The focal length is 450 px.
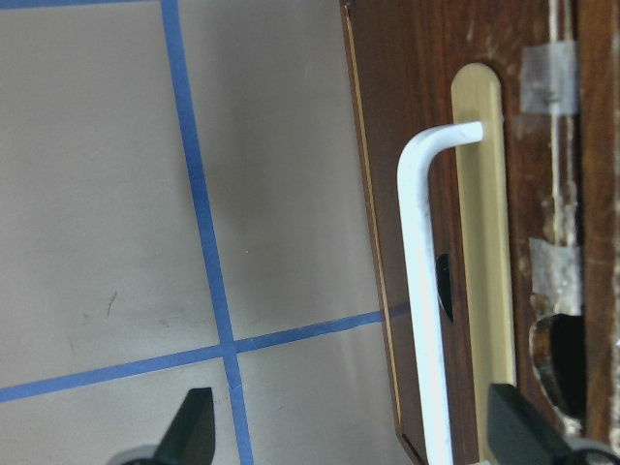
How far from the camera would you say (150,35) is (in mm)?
278

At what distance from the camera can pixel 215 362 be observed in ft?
1.084

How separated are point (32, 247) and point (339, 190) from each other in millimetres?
206

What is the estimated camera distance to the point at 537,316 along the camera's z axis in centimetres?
16.1

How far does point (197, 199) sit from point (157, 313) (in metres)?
0.085

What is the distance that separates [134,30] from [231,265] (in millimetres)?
162

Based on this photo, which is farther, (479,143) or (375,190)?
(375,190)

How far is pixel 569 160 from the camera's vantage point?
0.133 meters

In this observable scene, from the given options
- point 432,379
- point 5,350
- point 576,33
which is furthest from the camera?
point 5,350

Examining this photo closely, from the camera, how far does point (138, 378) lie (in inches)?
12.56

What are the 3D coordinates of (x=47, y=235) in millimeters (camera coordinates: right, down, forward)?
(-169, 1, 287)

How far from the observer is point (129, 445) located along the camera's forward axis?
32.7 centimetres

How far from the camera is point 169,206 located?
11.85 inches

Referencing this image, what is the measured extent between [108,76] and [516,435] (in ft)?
0.930

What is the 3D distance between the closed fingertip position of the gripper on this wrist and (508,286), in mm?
73

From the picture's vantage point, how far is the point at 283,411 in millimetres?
351

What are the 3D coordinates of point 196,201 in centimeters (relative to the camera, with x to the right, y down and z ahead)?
(-7.9, -2.3, 30.4)

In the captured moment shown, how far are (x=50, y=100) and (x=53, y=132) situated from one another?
1.9 cm

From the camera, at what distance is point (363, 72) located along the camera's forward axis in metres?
0.288

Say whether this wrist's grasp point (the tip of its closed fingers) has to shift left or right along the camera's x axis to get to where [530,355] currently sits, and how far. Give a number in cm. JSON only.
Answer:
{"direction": "right", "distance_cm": 7.0}

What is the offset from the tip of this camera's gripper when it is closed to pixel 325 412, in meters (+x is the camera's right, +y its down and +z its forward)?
(-0.002, 0.085, 0.200)

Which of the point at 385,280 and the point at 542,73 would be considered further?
the point at 385,280

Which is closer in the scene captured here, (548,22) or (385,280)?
(548,22)

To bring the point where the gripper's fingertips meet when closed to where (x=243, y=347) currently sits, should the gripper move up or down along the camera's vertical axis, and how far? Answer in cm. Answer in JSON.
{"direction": "down", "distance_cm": 2.6}

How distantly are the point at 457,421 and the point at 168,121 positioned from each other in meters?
0.249

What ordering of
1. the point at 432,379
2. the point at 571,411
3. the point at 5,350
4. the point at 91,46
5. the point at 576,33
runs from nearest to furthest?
the point at 576,33
the point at 571,411
the point at 432,379
the point at 91,46
the point at 5,350

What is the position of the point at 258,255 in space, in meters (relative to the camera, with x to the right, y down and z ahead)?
(-0.039, 0.015, 0.322)
